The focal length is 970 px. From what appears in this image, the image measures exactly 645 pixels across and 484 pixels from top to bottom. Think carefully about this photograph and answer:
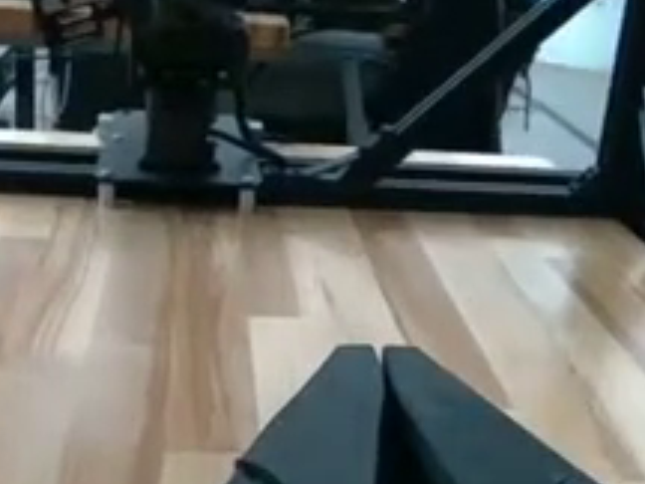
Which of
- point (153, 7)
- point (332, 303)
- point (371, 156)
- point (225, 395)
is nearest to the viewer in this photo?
point (225, 395)

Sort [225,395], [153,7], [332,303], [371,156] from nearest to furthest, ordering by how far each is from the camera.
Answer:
1. [225,395]
2. [332,303]
3. [153,7]
4. [371,156]

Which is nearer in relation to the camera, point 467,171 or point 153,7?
point 153,7

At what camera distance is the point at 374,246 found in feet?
2.316

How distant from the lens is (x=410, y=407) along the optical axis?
0.087 meters

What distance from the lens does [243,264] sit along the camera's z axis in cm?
65.3

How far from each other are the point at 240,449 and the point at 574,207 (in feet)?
1.515

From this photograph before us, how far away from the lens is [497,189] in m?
0.802

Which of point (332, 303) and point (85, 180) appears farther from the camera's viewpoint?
point (85, 180)

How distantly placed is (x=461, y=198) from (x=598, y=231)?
4.42 inches

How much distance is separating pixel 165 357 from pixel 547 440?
20.3cm

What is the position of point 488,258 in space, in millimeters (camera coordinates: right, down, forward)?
(119, 12, 699)

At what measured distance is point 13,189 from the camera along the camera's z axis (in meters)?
0.751

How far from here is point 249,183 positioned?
2.485ft

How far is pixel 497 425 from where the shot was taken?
0.083m

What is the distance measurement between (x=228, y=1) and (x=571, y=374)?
1.165 ft

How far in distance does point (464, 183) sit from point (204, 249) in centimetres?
24.7

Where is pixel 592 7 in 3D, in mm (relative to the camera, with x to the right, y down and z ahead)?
(214, -186, 768)

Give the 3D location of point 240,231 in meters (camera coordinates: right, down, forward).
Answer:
(-0.060, -0.008, 0.708)

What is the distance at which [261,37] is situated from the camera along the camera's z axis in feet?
2.314

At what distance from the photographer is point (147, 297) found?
0.588 metres

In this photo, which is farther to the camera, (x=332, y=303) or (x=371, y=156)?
(x=371, y=156)

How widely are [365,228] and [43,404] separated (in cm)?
33.4
